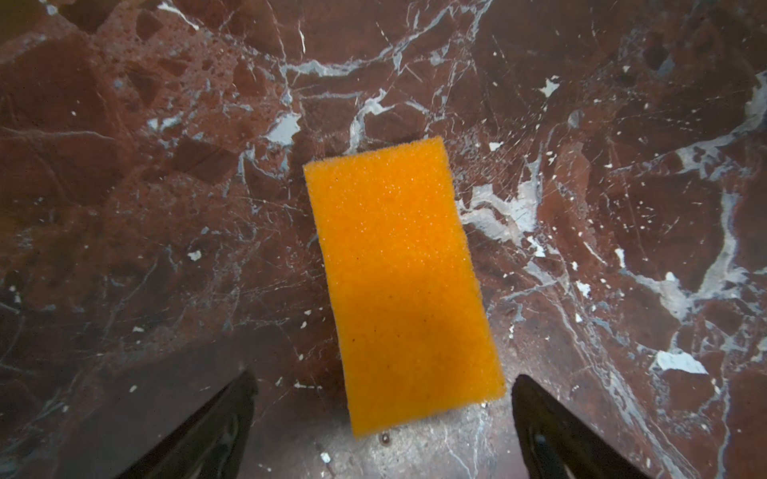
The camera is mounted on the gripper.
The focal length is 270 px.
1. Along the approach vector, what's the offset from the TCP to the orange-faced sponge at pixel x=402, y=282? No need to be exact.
0.04 metres
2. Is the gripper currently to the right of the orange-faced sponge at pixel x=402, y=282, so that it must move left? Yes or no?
no
